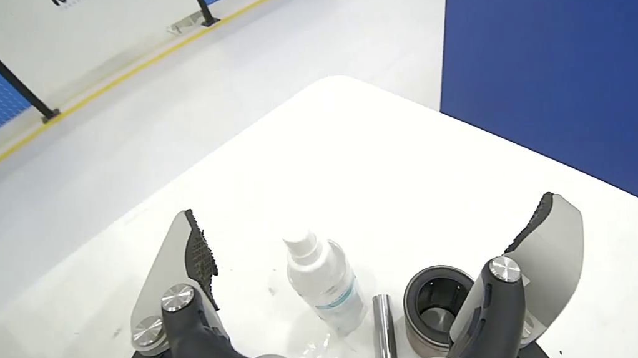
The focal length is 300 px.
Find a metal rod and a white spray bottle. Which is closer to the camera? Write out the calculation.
Metal rod: pixel (385, 337), depth ≈ 24.7 cm
White spray bottle: pixel (324, 276), depth ≈ 18.5 cm
Comparison: 18.5 < 24.7
Closer: white spray bottle
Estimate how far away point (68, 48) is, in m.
1.959
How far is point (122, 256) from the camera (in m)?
0.364
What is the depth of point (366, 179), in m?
0.368
